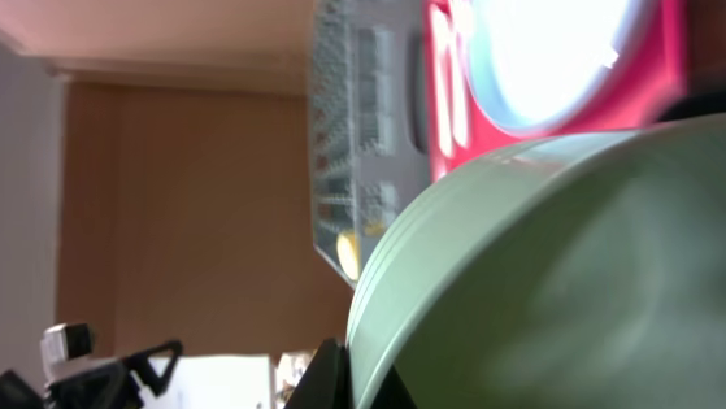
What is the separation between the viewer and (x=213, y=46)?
99.7 cm

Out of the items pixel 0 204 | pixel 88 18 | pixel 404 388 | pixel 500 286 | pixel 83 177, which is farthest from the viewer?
pixel 0 204

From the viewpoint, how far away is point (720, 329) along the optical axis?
118 mm

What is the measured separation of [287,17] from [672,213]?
90.3 cm

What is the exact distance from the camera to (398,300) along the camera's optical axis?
74 millimetres

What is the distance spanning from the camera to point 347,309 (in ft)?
3.687

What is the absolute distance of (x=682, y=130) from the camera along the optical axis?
7.9cm

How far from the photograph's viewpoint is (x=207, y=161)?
1.095 m

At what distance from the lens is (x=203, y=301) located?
3.519ft

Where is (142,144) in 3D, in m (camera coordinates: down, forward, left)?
(-0.155, 1.074, 0.574)

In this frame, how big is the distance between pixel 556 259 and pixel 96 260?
117.9 centimetres

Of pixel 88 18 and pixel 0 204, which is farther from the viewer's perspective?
pixel 0 204

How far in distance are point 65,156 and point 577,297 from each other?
1.240 metres

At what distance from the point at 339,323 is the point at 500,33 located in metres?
0.911

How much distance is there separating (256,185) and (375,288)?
1.063 m

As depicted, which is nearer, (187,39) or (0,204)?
(187,39)

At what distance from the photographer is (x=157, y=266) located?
41.80 inches

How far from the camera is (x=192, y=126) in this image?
43.11 inches

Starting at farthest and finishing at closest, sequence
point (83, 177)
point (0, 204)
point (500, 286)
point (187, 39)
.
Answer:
point (0, 204)
point (83, 177)
point (187, 39)
point (500, 286)

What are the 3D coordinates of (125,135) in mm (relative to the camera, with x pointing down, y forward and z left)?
(-178, 1068, 617)

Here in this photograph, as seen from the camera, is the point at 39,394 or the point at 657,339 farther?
the point at 39,394

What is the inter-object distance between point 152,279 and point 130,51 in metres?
0.569

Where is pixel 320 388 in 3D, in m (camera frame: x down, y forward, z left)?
(0.030, 0.068, 0.007)
